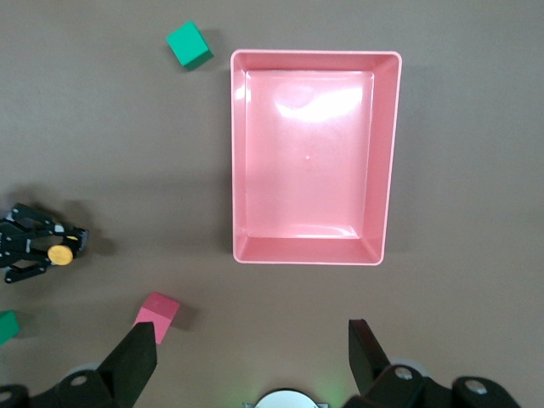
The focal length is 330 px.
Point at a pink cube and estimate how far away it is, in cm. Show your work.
Location: (159, 309)
Endpoints: (140, 309), (170, 324)
Size in pixels = sqrt((170 - 140)^2 + (324 - 309)^2) = 34 px
Actual size ≈ 6.2 cm
Distance from the camera = focal length * actual size / size in pixels = 330 * 6.2 / 34 = 60.2 cm
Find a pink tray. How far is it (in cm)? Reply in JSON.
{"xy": [314, 112], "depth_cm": 57.0}
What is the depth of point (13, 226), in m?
0.547
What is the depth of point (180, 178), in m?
0.607
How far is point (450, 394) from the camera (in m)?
0.099
